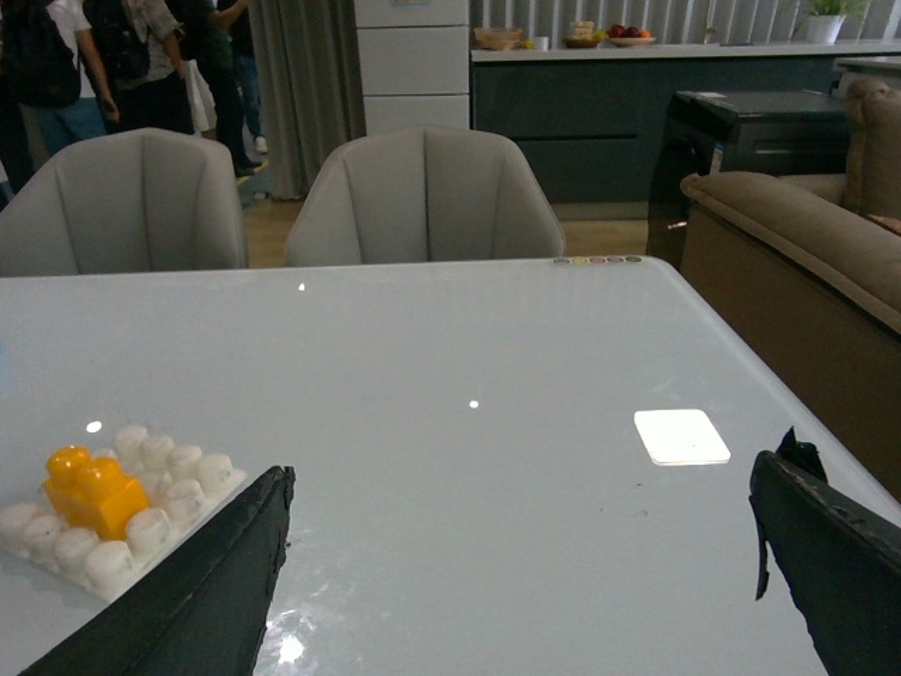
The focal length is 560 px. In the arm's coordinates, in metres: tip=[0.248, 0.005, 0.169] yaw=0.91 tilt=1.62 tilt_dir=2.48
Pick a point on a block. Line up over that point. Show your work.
Block: pixel (95, 490)
Spot straight below the gripper: below the image
Error right in the image ~ -0.260 m
Error up in the image ~ 0.212 m
Image right, in the arm's axes = (cos(yaw), sin(yaw)) = (cos(0.91), sin(0.91)) = (0.614, 0.790)
Image up, in the arm's axes = (-sin(yaw), cos(yaw)) = (-0.790, 0.614)
Move = error right * image right + error up * image up = -0.260 * (0.614, 0.790) + 0.212 * (-0.790, 0.614) = (-0.327, -0.075) m
Goal = tip + move = (0.248, 0.005) + (-0.327, -0.075) = (-0.079, -0.070) m
Distance to move = sqrt((-0.327)**2 + (-0.075)**2) = 0.335 m
Lined up already (within 0.02 m)? 0.335 >= 0.02, so no
